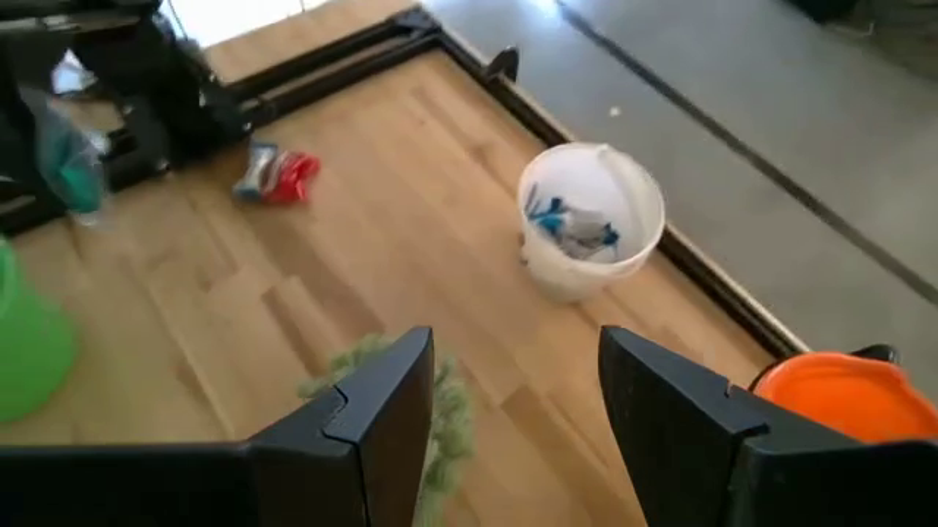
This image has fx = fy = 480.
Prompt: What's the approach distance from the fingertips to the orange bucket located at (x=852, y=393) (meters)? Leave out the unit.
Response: 0.245

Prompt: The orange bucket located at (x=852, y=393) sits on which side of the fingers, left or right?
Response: right

